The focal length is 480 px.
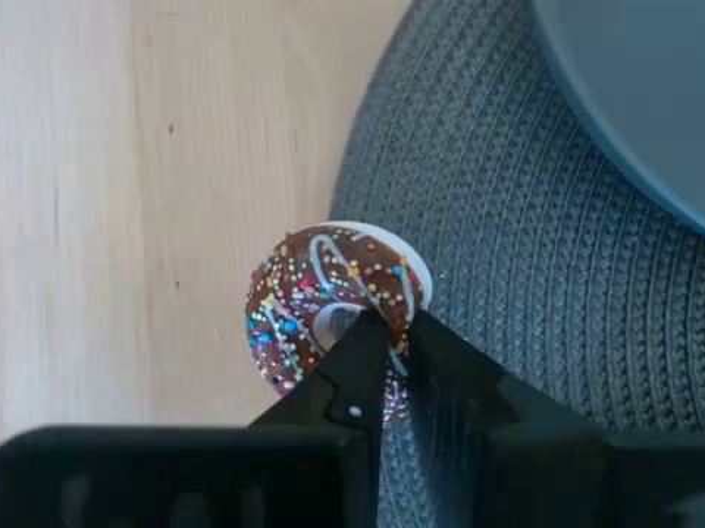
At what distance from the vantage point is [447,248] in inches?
5.26

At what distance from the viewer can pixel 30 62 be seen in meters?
0.14

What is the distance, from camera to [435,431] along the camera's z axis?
8.1 cm

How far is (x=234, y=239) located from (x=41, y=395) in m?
0.07

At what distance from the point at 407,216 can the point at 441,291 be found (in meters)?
0.02

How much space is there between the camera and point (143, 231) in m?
0.14

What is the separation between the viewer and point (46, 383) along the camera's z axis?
137 millimetres

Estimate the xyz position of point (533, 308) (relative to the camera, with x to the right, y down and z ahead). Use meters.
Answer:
(0.049, 0.012, 0.131)

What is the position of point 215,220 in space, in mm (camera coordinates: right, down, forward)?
(-40, -13, 138)

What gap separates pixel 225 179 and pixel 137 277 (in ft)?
0.13

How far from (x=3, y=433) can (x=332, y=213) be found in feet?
0.38

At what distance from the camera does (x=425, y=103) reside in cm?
13.6

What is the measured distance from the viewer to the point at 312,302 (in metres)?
0.11

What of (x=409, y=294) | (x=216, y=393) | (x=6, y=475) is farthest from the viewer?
(x=216, y=393)

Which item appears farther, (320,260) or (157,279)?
(157,279)

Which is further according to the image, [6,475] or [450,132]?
[450,132]

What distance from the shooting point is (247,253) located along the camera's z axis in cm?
13.7
